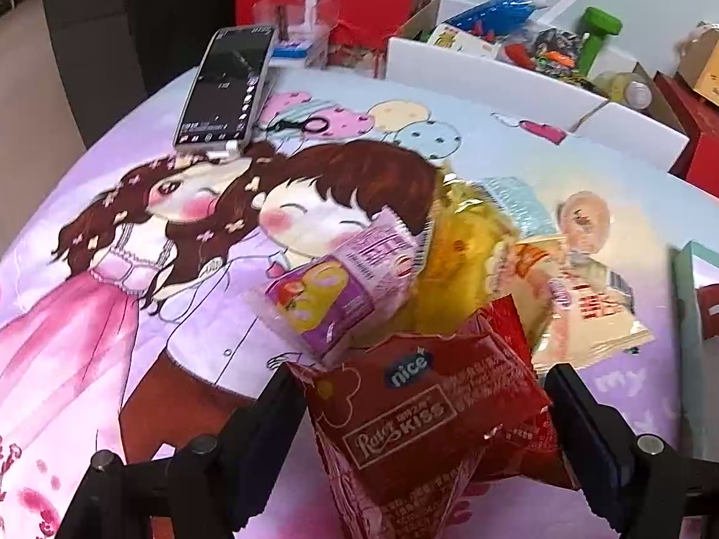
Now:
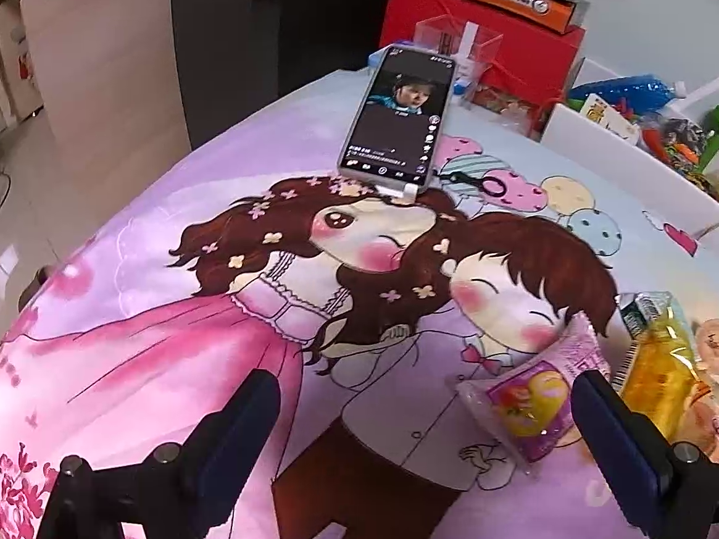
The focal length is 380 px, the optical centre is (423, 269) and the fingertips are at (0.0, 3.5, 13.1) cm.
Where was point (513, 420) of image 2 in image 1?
[292, 315]
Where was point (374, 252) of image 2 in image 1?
[194, 204]
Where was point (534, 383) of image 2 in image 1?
[309, 275]
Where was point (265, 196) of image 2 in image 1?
[116, 186]
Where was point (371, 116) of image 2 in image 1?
[199, 95]
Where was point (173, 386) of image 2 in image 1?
[52, 354]
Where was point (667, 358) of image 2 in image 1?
[465, 225]
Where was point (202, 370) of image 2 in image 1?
[70, 335]
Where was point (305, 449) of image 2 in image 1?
[141, 380]
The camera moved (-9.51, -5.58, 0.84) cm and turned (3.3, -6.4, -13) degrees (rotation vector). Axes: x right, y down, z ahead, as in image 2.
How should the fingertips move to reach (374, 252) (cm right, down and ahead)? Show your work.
Match in image 1: (194, 204)
Lens distortion: too large to triangulate
Depth by eye ≈ 25.4 cm
Right of the camera = (x - centre x) * depth / focal length = (374 - 423) * 25.4 / 380 = -3.3 cm
Down from the camera = (y - centre y) * depth / focal length = (252 - 269) * 25.4 / 380 = -1.1 cm
From the fingertips = (right, down, depth) - fingertips = (-3.3, -1.1, 25.4) - (0.0, 3.5, 13.1) = (-3.3, -4.6, 12.3) cm
Would the fingertips close on that exact spot? no
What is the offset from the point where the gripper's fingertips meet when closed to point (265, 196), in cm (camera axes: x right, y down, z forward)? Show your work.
Match in image 1: (116, 186)
Lens distortion: too large to triangulate
Depth by eye ≈ 26.6 cm
Right of the camera ≈ -12.0 cm
Down from the camera ≈ -5.5 cm
From the fingertips = (right, down, depth) - fingertips = (-12.0, -5.5, 26.6) - (0.0, 3.5, 13.1) = (-12.0, -9.0, 13.5) cm
Would the fingertips close on that exact spot? no
